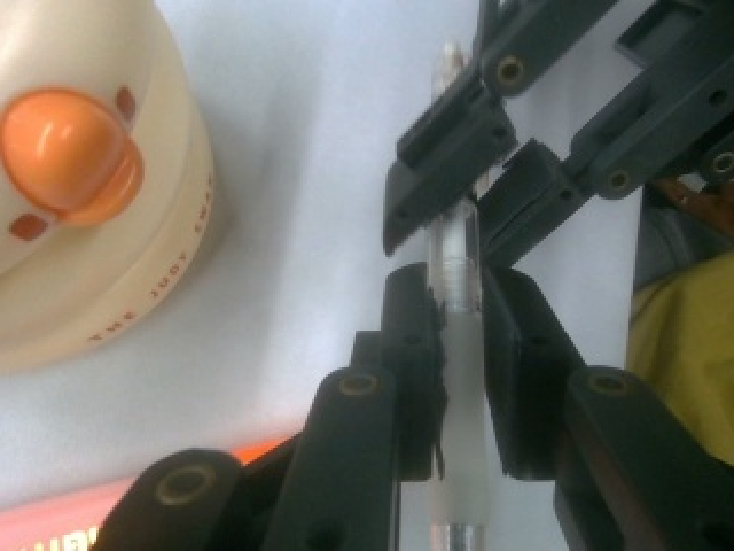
Can you estimate how far the pen at <457, 345> is from the point at <269, 322> in centimetres? 8.3 centimeters
Does the pen at <457, 345> or the point at <219, 416> sit farther from the camera? The point at <219, 416>
Am I right that the point at <92, 219> is closer to the camera than the point at <512, 497>, or not? Yes
Distance from camera: which is greater, the point at <166, 334> or the point at <347, 35>? The point at <347, 35>
Can you see whether the point at <723, 478> or the point at <269, 322> is farther from the camera? The point at <269, 322>
